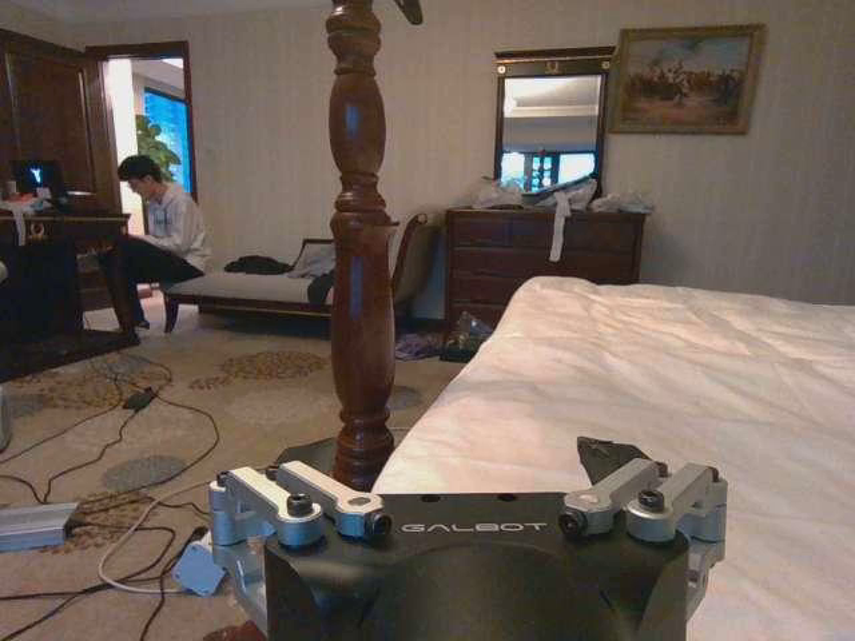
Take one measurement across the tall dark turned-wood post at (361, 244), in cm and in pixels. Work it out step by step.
Actual size ~ 7.5 cm
Opposite edges: (336, 245), (388, 244)
Size in the image = sqrt((388 - 336)**2 + (245 - 244)**2) = 52 px
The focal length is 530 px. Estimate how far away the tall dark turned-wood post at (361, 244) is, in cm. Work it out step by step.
Depth = focal length * actual size / size in the image = 530 * 7.5 / 52 = 76.4 cm
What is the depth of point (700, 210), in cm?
335.6
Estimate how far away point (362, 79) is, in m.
0.712
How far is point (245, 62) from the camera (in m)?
3.870
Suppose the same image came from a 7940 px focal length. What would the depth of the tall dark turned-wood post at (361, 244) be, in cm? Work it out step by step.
Depth = focal length * actual size / size in the image = 7940 * 7.5 / 52 = 1145.2 cm
